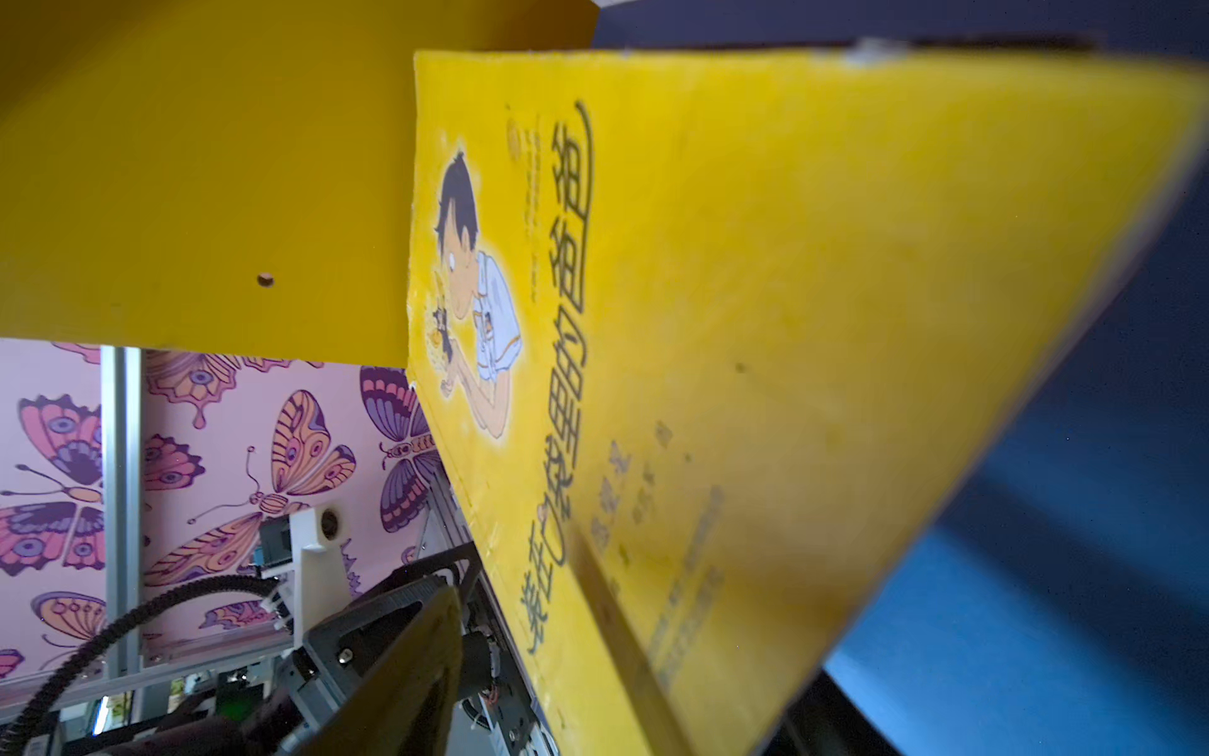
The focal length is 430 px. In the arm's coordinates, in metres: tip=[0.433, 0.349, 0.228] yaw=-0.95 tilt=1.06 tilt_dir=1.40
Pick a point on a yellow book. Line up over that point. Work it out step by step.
Yellow book: at (762, 269)
Spot straight below the gripper: (588, 611)
Offset right in the picture ≈ 0.056 m
Offset up in the picture ≈ 0.052 m
Picture right, in the arm's axes = (cos(yaw), sin(yaw)) = (cos(-0.95), sin(-0.95)) = (0.582, -0.813)
Picture up, in the arm's axes = (-sin(yaw), cos(yaw)) = (0.813, 0.582)
Move = offset right × picture right + offset up × picture up = 0.056 × (0.582, -0.813) + 0.052 × (0.813, 0.582) = (0.075, -0.015) m
Goal = tip + move = (0.433, 0.349) + (0.075, -0.015) = (0.508, 0.334) m
Length of the move = √(0.075² + (-0.015)²) = 0.076 m
Lined up before moving (within 0.02 m)? 0.076 ≥ 0.02, so no
